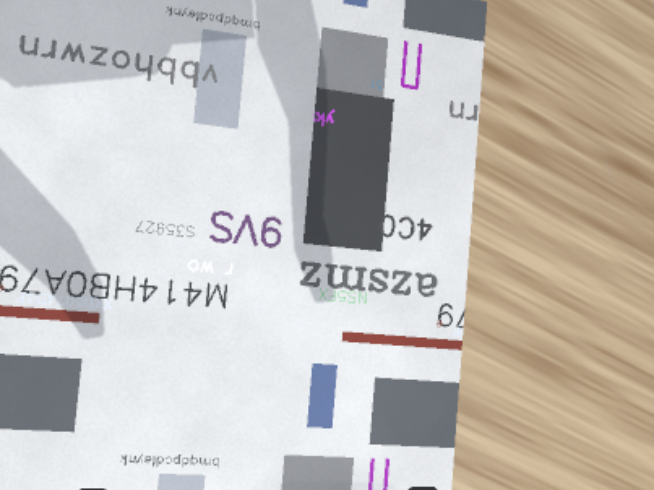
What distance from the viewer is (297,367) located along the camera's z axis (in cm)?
18.1

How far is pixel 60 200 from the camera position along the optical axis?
163 millimetres

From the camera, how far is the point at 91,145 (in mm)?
166

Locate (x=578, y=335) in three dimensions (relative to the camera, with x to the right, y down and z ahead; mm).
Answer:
(86, 31, 209)

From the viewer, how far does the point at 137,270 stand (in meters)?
0.168

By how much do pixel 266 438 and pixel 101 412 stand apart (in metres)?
0.051

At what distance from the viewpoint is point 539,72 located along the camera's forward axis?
0.687ft

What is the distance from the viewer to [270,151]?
0.181 m

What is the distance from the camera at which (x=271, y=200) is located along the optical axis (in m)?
0.181

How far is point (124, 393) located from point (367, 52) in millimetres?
133

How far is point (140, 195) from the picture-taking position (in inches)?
6.67

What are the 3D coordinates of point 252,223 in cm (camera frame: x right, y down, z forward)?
(-2.4, -0.7, 17.9)

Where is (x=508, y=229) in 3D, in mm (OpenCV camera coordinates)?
(61, -5, 203)

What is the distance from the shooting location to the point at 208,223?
0.574ft
